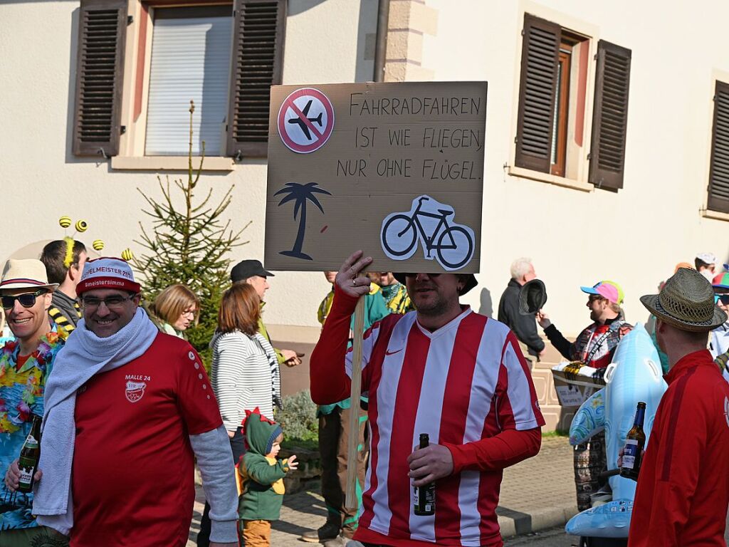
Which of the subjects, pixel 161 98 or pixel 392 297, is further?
pixel 161 98

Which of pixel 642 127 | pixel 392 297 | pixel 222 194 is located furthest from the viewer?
pixel 642 127

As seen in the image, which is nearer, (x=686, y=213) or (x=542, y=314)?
(x=542, y=314)

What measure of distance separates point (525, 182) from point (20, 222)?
6.15m

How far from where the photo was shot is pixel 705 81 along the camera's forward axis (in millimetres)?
16953

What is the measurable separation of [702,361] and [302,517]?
5844 mm

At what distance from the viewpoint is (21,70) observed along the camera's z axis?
1475 centimetres

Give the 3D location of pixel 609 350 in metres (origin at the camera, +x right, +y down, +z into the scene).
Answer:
(1.81, 0.57, 8.86)

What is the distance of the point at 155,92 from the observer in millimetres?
14352

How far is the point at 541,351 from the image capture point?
1352 centimetres

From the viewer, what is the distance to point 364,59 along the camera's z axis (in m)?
12.9

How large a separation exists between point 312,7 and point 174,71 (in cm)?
208

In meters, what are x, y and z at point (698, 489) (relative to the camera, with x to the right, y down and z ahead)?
(1.16, 0.75, 4.19)

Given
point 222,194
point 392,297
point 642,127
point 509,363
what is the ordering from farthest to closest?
point 642,127
point 222,194
point 392,297
point 509,363

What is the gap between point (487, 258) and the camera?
1375cm

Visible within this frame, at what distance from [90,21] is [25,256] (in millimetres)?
2917

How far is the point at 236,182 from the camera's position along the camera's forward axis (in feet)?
44.0

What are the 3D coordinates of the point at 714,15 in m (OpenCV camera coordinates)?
(4.98, -3.68, 17.09)

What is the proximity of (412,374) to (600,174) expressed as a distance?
1132 cm

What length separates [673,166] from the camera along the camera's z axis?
16.5m

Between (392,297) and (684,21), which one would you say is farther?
(684,21)

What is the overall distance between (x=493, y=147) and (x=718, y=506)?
9848mm

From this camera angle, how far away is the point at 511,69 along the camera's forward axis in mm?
13984
